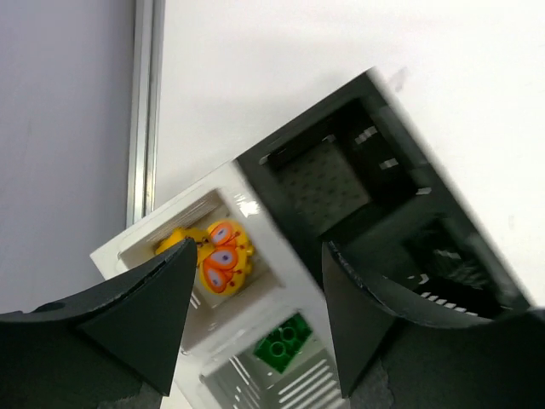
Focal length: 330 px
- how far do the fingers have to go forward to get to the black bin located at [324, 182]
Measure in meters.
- 0.138 m forward.
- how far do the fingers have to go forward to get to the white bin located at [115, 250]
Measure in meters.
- 0.028 m forward.
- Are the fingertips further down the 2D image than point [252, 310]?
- No.
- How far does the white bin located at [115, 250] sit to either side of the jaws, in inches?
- Close to 3.6 in left.
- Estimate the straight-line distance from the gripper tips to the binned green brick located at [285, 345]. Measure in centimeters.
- Approximately 17.4 cm.
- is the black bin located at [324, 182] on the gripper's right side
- yes
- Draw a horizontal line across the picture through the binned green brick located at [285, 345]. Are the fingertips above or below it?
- In the picture, the fingertips are above the binned green brick located at [285, 345].
